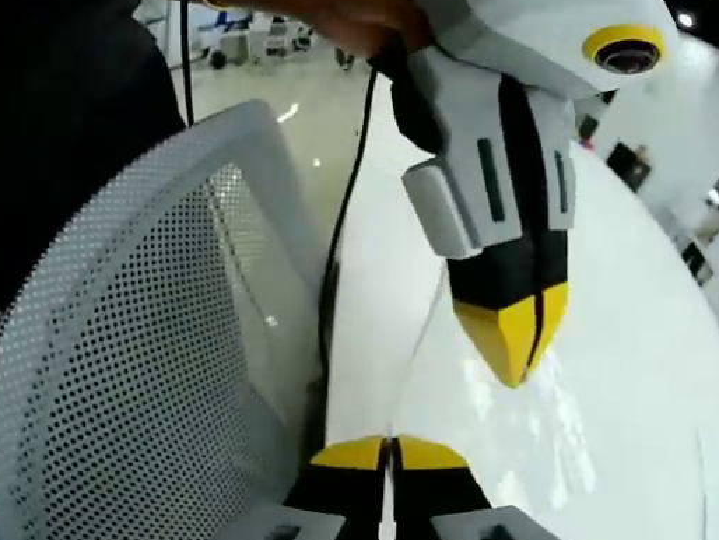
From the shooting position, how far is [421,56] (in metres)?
0.066

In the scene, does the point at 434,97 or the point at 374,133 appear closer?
the point at 434,97

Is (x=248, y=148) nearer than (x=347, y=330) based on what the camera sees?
Yes

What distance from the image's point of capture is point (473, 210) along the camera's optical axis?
79 mm

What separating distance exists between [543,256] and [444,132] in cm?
6.0

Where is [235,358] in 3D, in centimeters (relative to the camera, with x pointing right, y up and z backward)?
(-8.1, -5.5, -17.3)

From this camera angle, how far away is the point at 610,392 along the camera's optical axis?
220 mm

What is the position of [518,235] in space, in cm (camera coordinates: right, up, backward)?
(5.1, 1.2, -8.6)

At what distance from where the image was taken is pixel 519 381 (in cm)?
10.6

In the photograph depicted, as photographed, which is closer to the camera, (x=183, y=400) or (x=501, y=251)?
(x=501, y=251)

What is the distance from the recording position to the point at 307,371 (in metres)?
0.212

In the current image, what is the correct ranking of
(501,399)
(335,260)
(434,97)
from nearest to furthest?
(434,97) → (501,399) → (335,260)

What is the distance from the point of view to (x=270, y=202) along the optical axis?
0.211 meters

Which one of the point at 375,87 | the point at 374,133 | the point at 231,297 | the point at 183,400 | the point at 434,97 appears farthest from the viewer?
the point at 375,87

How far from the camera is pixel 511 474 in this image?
0.165 metres

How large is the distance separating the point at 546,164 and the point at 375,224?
24.1cm

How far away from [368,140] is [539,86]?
423 mm

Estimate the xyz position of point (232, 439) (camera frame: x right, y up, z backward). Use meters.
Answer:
(-0.080, -0.101, -0.148)

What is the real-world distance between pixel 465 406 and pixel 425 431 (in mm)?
40

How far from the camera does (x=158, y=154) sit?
0.385ft

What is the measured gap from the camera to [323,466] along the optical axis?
0.076 meters

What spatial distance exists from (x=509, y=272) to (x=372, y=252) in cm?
21.1

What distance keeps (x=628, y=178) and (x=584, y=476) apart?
97.11 inches
